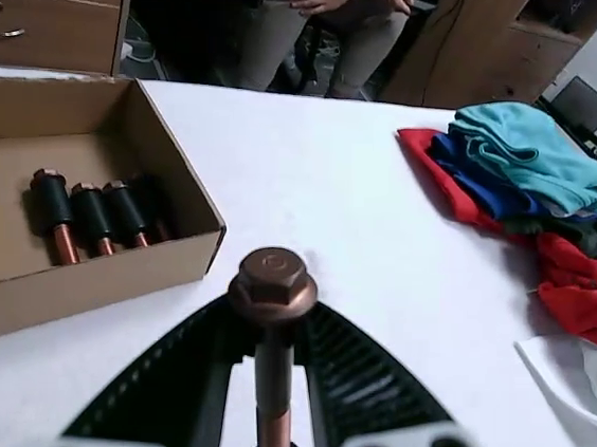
The copper bolt at column 272, row 327 — depth? Roughly is fine. Spell it out.
=> twelve centimetres
Tell me the distance from the viewpoint to the spot at pixel column 349, row 277. Roughly is fine. Spell it out.
=> thirty-seven centimetres
How far is the spot at pixel column 277, row 445 from where the picture was taken? Roughly is fine. Spell it out.
=> fifteen centimetres
Where along the depth axis is the spot at pixel column 164, row 172, counting from the camera? Roughly is fine. Spell it out.
=> thirty-three centimetres
